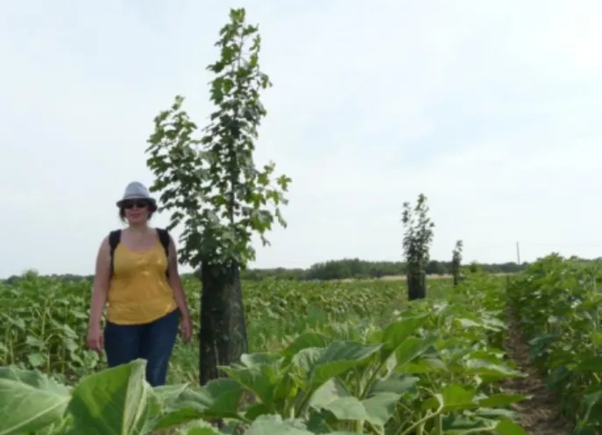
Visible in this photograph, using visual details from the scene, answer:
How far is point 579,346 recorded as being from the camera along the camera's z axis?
684cm

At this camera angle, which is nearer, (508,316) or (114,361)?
(114,361)

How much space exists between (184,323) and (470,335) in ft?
8.16

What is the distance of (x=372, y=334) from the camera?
1.92 metres

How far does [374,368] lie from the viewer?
76.7 inches

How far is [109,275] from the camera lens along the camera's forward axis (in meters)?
5.09

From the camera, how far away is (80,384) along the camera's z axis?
2.62ft

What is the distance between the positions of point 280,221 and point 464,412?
4.54m

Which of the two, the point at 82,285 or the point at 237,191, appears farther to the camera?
the point at 82,285

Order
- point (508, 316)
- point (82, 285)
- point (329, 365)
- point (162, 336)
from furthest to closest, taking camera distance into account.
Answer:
point (508, 316) > point (82, 285) > point (162, 336) > point (329, 365)

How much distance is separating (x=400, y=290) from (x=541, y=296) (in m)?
22.9

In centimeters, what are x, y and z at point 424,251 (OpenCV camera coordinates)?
(407, 113, 2527)

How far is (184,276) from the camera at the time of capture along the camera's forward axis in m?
17.4

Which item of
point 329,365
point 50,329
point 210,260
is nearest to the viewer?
point 329,365

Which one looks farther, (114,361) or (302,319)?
(302,319)

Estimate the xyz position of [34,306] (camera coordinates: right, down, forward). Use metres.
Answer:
(-3.19, 1.07, 9.17)

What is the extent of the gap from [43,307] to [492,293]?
19.9 ft

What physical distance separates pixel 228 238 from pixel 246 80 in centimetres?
171

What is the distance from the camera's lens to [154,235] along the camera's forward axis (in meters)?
5.11

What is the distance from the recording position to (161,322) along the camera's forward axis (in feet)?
16.7

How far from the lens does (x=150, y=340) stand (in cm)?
508

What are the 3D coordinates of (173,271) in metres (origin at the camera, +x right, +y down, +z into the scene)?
(-0.87, 0.37, 5.22)

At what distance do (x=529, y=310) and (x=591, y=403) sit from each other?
21.2 feet
